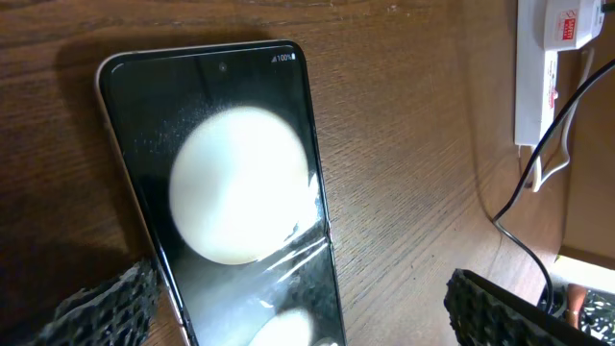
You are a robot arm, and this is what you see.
Is the phone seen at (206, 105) located on the left relative to the gripper in this image? Write 1 for yes and 0 for no.
=> 1
What vertical offset, in the gripper frame, lies between the phone and the gripper's approach axis? (Unit: inches)
=> 1.9 inches up.
What's the along-axis gap between the gripper tips and the phone? (Unit: inches)
=> ~1.0 inches.
